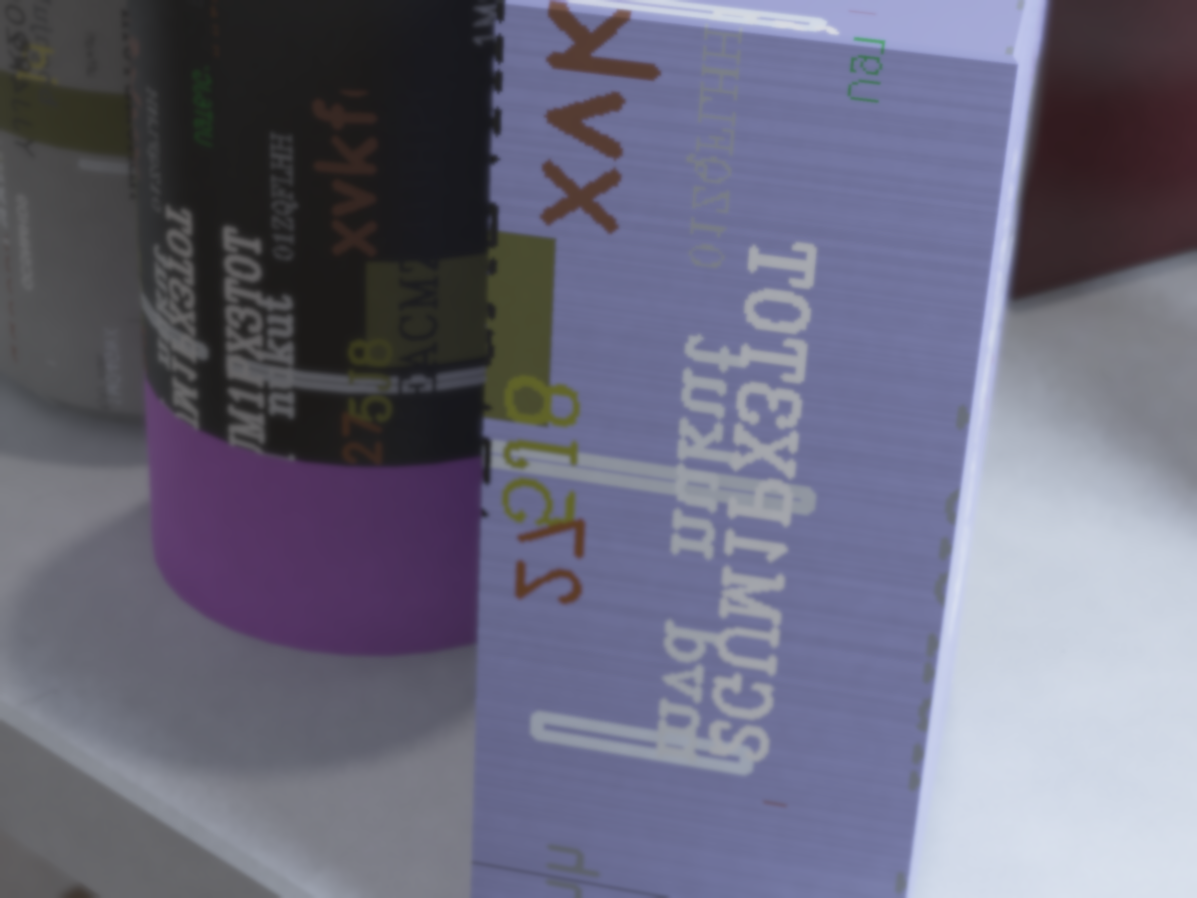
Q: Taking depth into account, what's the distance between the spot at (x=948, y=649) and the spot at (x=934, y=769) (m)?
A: about 0.04 m
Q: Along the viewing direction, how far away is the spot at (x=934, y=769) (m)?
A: about 0.42 m
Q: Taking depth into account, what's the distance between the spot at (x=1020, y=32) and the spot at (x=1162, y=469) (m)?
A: about 0.25 m
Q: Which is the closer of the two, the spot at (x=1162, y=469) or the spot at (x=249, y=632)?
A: the spot at (x=249, y=632)
